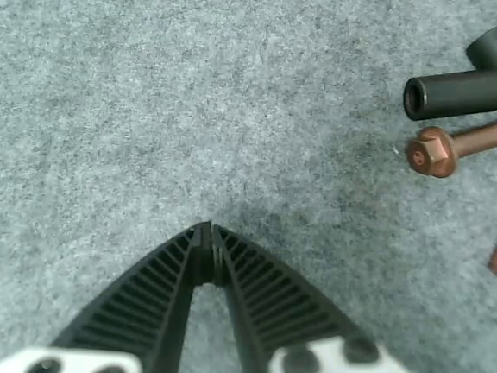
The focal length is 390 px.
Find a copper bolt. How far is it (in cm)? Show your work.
Location: (435, 153)
Edge pixels: (407, 155), (496, 146)
Span in the image = √((496 - 407)² + (155 - 146)²) = 89 px
Physical span ≈ 3.6 cm
Distance = focal length · physical span / span in the image = 390 · 3.6 / 89 = 15.8 cm
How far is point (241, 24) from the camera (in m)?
0.184
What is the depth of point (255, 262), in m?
0.108
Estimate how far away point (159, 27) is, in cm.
18.3
